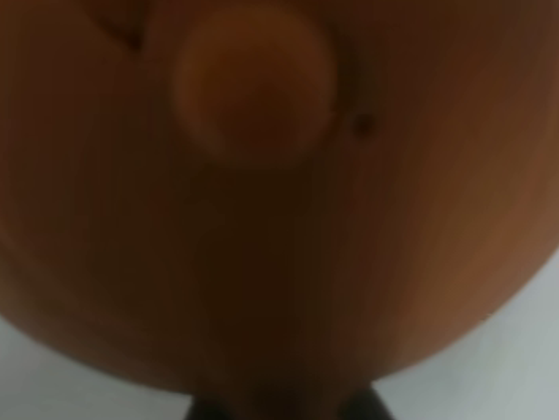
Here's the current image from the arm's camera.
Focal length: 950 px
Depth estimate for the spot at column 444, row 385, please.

25.4 centimetres or so.

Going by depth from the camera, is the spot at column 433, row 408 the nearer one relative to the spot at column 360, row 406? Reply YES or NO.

NO

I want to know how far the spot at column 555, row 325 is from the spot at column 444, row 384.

Around 4.9 centimetres, point to point.

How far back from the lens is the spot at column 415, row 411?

The depth is 24.8 centimetres.

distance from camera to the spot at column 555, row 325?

Roughly 28.4 centimetres from the viewpoint.

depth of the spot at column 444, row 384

Maybe 25.4 centimetres.

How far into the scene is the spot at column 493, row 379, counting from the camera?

Approximately 26.8 centimetres.

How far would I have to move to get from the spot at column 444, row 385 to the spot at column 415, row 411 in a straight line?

The distance is about 1.2 centimetres.

